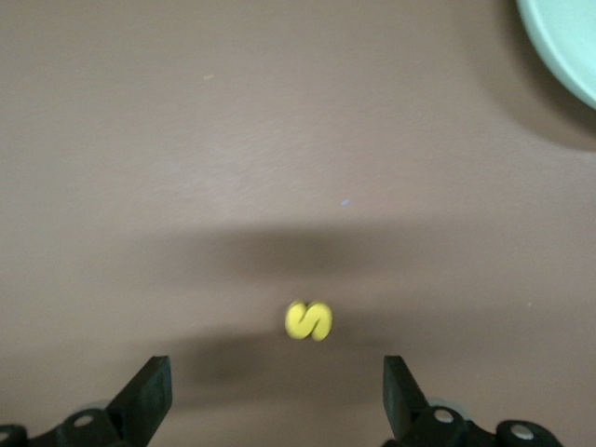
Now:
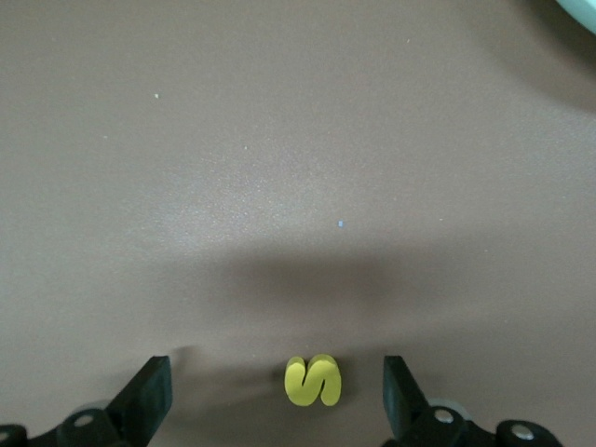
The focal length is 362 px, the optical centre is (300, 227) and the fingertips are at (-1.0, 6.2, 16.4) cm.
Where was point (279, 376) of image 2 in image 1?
[281, 314]
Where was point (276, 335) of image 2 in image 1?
[280, 286]
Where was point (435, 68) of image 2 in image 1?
[433, 87]
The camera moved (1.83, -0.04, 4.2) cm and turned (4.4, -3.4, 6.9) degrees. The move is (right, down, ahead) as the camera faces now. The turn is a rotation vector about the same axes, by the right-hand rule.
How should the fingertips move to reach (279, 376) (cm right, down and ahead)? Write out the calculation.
In image 1: (281, 314)
Lens distortion: small
Without the rotation = (281, 314) rotated by (-4.4, 3.4, -6.9) degrees = (315, 344)
Shift in x = 315 − 279 = 36 px
Pixels from centre = 315 − 300 = 15 px
Depth = (focal length × move right − pixels from centre × move ahead) ÷ shift = (362 × 1.83 − 15 × 4.2) ÷ 36 = (662.46 − 63) ÷ 36 = 599.46 ÷ 36 = 16.7 cm
Right of the camera = (x − centre x) × depth ÷ focal length = (279 − 300) × 16.7 ÷ 362 = -1.0 cm
Down from the camera = (y − centre y) × depth ÷ focal length = (376 − 227) × 16.7 ÷ 362 = 6.9 cm
Offset = (right, down, depth) − fingertips = (-1.0, 6.9, 16.7) − (-1.0, 6.2, 16.4) = (0.0, 0.7, 0.3) cm
If I closed now, would that point be between the fingertips? yes
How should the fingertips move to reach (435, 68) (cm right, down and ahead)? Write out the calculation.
In image 1: (433, 87)
Lens distortion: small
Without the rotation = (433, 87) rotated by (-4.4, 3.4, -6.9) degrees = (438, 99)
Shift in y = 99 − 68 = 31 px
Pixels from centre = 99 − 227 = -128 px
Depth = (focal length × move down − pixels from centre × move ahead) ÷ shift = (362 × (-0.04) − (-128) × 4.2) ÷ 31 = (-14.48 − (-537.6)) ÷ 31 = 523.12 ÷ 31 = 16.9 cm
Right of the camera = (x − centre x) × depth ÷ focal length = (435 − 300) × 16.9 ÷ 362 = 6.3 cm
Down from the camera = (y − centre y) × depth ÷ focal length = (68 − 227) × 16.9 ÷ 362 = -7.4 cm
Offset = (right, down, depth) − fingertips = (6.3, -7.4, 16.9) − (-1.0, 6.2, 16.4) = (7.3, -13.6, 0.5) cm
If I closed now, would that point be between the fingertips? no
